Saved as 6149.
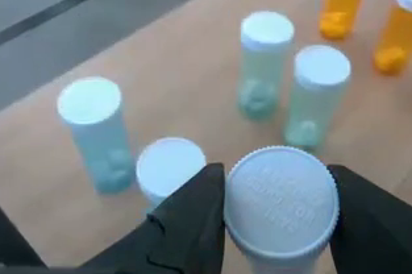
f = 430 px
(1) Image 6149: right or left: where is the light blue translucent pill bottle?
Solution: right
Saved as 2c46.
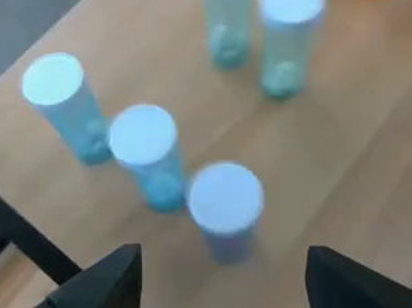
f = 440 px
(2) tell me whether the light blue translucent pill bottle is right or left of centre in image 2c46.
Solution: left
